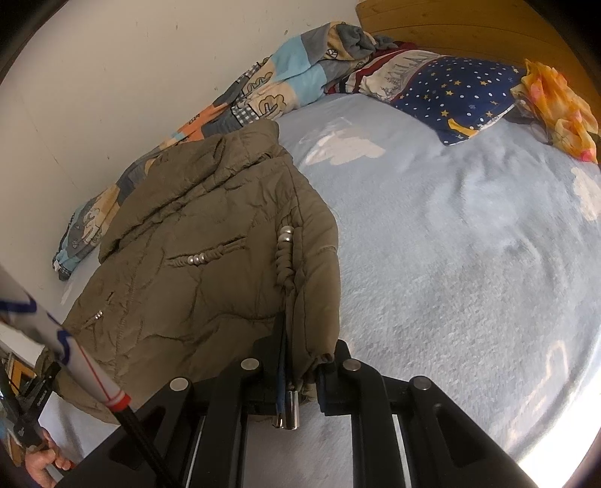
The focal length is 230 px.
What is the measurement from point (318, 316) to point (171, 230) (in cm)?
31.2

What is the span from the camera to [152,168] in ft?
1.64

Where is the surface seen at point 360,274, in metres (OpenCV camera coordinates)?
(0.052, 0.012, 0.185)

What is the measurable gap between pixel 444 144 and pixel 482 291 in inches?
10.18

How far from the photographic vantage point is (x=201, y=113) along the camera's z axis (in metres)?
0.70

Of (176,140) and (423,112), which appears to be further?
(176,140)

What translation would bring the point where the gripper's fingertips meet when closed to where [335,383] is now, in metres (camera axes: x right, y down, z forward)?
(0.013, 0.009, -0.055)

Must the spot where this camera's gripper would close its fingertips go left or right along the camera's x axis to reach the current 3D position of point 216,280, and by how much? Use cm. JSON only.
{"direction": "left", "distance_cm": 7.3}

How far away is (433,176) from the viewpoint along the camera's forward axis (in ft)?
0.74

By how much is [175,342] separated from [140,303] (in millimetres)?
100

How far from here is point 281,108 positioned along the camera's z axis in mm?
595

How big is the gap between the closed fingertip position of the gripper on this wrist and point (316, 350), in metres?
0.04

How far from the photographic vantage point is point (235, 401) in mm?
59

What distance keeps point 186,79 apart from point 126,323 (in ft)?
3.83

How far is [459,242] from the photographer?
0.530 feet

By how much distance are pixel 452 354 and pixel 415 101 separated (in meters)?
0.49

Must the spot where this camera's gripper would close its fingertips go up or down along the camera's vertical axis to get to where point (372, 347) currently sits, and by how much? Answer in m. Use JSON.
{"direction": "down", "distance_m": 0.024}

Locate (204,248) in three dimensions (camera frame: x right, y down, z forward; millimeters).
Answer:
(-101, -12, 238)

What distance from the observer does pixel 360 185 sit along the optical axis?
0.853 ft

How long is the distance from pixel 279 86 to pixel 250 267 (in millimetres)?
649

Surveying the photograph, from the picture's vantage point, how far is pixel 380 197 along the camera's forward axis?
0.23m

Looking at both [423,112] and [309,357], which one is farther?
[423,112]

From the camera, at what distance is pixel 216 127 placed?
0.60 meters

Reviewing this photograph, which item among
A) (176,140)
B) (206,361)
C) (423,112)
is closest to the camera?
(206,361)

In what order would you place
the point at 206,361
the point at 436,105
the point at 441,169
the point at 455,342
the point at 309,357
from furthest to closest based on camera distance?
the point at 436,105
the point at 441,169
the point at 206,361
the point at 455,342
the point at 309,357

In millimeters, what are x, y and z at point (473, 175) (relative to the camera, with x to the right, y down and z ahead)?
(210, -100, 201)
